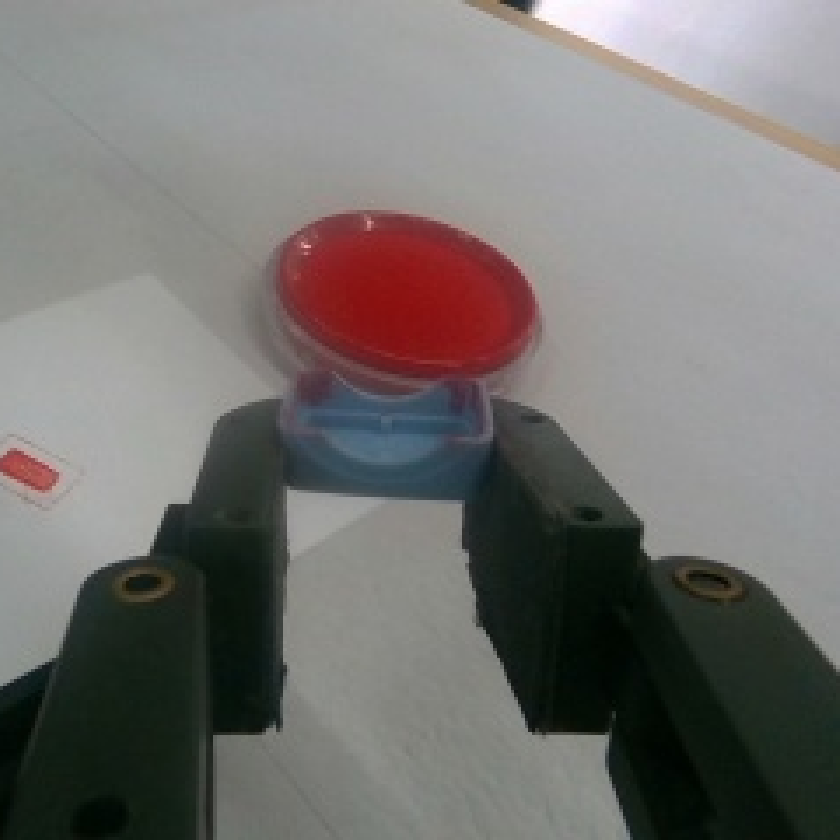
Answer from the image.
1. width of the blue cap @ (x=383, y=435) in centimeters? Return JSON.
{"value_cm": 1.1}
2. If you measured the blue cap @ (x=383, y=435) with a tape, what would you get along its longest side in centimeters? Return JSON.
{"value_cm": 2.3}
